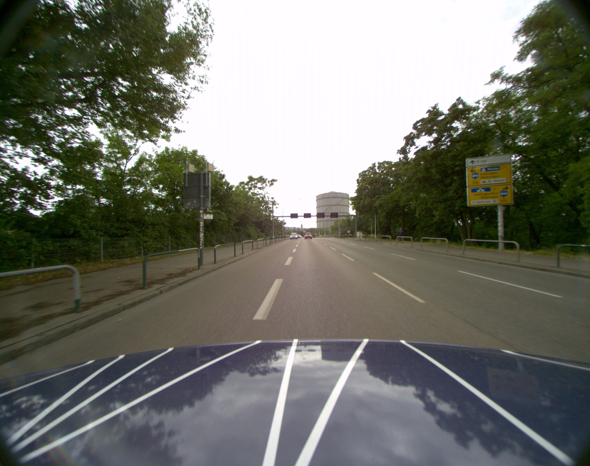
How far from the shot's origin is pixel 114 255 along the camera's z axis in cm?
1051

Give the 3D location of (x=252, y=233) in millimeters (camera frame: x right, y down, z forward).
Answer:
(-7243, 38, 35103)

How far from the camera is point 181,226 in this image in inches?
631

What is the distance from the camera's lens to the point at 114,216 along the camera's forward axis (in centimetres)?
1278

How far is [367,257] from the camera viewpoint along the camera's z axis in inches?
493

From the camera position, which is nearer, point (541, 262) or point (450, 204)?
point (541, 262)

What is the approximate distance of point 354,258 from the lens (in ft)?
40.8

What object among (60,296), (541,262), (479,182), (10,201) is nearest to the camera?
(60,296)

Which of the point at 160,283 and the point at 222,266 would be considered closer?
the point at 160,283

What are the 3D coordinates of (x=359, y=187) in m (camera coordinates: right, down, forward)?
(9.78, -6.89, 31.79)

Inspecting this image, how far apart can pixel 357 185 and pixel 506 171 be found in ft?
77.0

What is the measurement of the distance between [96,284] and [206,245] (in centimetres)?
1358

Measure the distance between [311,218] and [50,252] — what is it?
44.6 metres

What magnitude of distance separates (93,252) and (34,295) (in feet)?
15.5

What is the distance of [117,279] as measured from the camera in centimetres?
740

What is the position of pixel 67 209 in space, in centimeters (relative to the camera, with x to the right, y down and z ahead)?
(-951, -98, 877)

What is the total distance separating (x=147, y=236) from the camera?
12781 mm

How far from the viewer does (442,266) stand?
31.4 ft

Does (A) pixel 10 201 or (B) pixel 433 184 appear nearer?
(A) pixel 10 201

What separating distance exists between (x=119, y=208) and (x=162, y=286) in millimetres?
7052

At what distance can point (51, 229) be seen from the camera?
8876 mm

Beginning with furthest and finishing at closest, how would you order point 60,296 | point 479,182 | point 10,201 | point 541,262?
1. point 479,182
2. point 541,262
3. point 10,201
4. point 60,296

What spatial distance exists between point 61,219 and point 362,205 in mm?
30163
